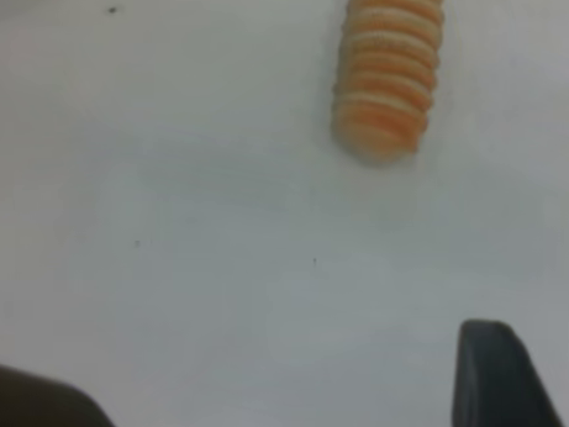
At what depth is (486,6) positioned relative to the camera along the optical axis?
0.520m

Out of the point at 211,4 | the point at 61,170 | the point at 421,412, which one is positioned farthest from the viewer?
the point at 211,4

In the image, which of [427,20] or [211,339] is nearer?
[211,339]

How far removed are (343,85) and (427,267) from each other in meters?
0.121

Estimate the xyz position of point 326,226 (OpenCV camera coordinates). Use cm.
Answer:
(2.5, 0.8, 45.4)

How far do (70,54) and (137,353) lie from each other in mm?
206

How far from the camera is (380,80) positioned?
447mm

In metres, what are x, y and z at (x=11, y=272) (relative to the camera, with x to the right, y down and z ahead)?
(-0.157, 0.034, 0.438)

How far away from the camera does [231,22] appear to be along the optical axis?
510 millimetres

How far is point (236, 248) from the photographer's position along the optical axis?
0.447 m

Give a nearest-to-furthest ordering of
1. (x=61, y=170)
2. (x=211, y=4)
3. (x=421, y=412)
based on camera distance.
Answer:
1. (x=421, y=412)
2. (x=61, y=170)
3. (x=211, y=4)

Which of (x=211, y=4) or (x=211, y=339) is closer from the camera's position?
(x=211, y=339)

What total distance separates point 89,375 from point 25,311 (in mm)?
53

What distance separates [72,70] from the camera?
0.491 metres

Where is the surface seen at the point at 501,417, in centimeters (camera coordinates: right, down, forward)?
(2.7, 2.5, 9.5)

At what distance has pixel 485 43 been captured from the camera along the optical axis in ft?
1.669

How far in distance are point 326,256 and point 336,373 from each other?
0.068 metres

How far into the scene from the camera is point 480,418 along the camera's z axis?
0.321 ft

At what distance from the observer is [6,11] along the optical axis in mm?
508

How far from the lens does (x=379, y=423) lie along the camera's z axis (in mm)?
412

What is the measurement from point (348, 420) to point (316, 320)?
57mm

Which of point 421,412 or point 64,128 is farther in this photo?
point 64,128

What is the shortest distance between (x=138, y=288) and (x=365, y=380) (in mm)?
139
